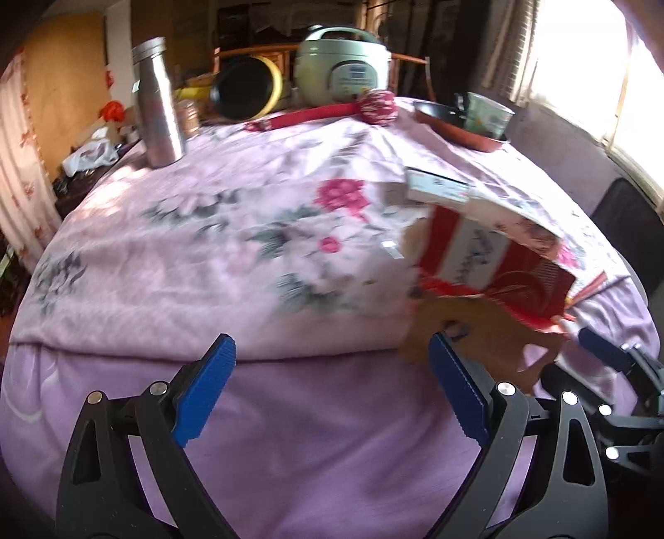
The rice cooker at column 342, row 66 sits 401 millimetres from the camera.
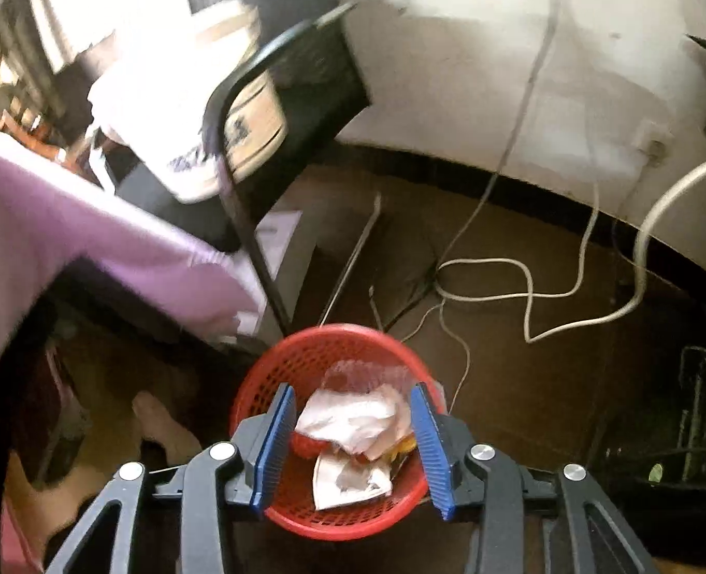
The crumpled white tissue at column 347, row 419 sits 314 millimetres from the camera.
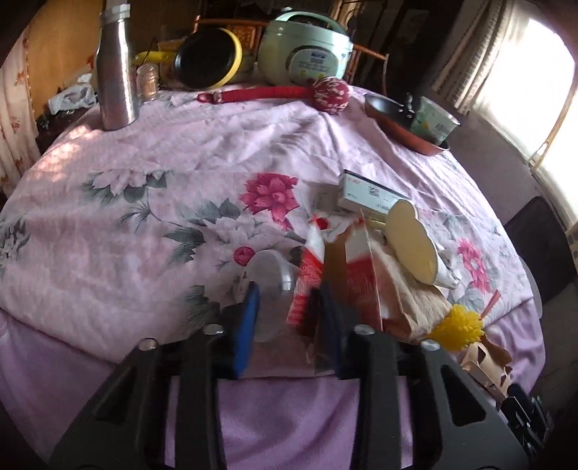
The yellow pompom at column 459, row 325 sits 126 millimetres from the camera.
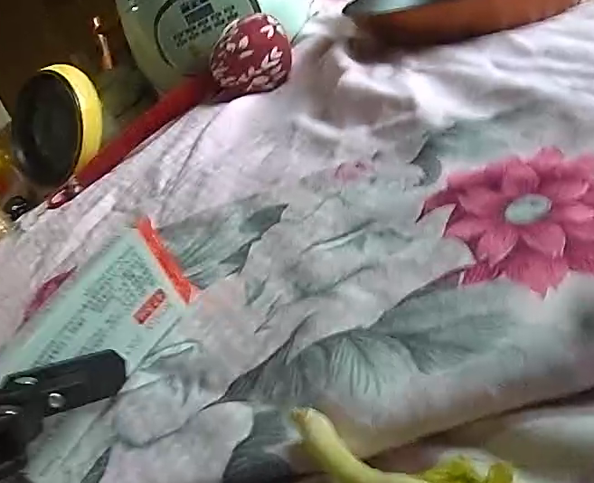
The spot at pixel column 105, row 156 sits 577 millimetres from the camera.
